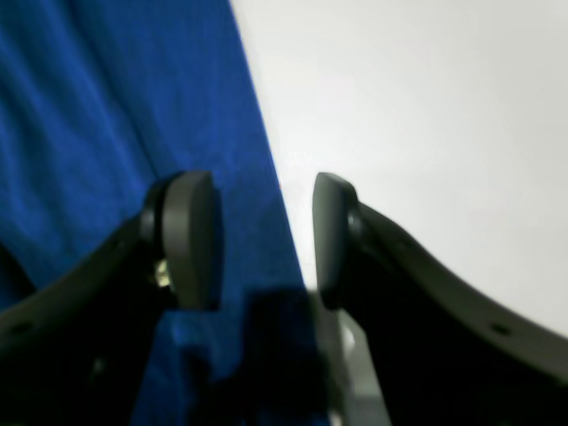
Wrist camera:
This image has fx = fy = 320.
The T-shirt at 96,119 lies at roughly 14.2 centimetres from the camera.
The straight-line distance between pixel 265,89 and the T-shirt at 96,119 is 7.7 centimetres.
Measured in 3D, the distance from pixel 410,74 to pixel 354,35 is 3.1 centimetres.
